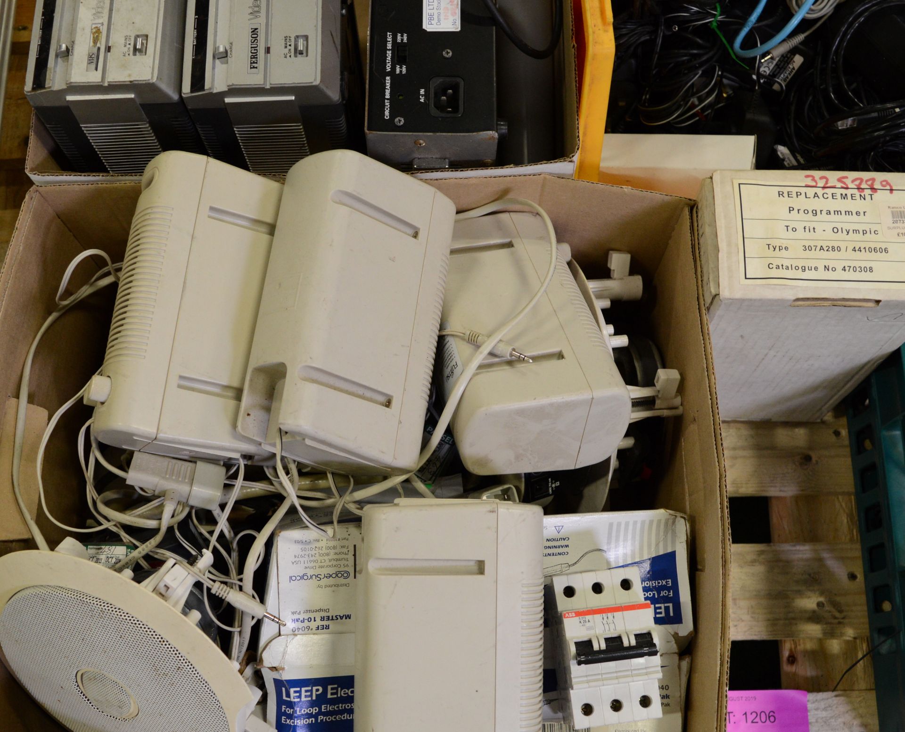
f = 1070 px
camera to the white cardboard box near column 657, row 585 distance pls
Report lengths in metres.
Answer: It's about 0.594 m away.
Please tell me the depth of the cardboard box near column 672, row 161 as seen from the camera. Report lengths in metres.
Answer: Depth: 0.686 m.
